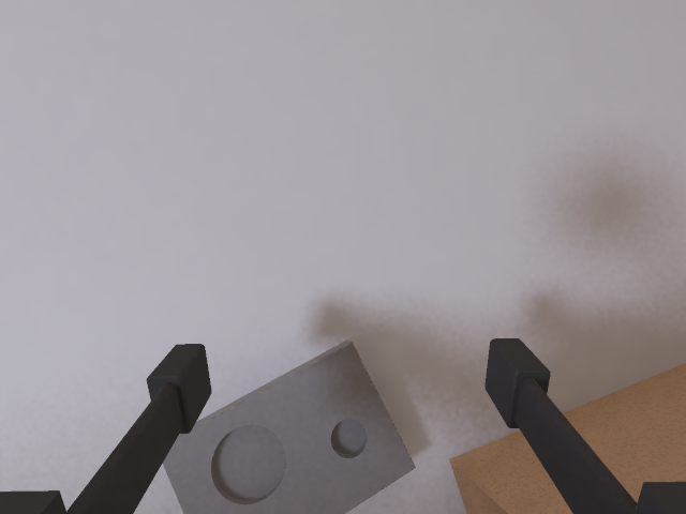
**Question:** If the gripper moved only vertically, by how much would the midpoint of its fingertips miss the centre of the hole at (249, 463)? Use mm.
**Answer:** Around 52 millimetres.

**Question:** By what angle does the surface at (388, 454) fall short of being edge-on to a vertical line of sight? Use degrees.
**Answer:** Around 90 degrees.

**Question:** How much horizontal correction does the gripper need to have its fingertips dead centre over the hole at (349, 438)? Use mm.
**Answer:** Around 33 millimetres.

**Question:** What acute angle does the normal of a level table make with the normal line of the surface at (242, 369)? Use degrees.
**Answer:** Around 0 degrees.

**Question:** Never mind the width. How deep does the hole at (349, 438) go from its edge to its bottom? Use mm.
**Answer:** Around 5 millimetres.

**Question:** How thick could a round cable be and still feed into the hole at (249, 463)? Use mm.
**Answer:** Around 28 millimetres.

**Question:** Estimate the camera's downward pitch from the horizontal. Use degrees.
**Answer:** Around 77 degrees.

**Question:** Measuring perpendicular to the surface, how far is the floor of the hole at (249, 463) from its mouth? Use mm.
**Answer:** Around 3 millimetres.

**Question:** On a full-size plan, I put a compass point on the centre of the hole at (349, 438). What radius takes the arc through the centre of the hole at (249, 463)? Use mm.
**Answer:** Around 40 millimetres.

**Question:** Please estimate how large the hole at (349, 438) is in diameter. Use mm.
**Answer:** Around 15 millimetres.

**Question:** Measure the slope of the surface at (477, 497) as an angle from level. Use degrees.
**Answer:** Around 90 degrees.

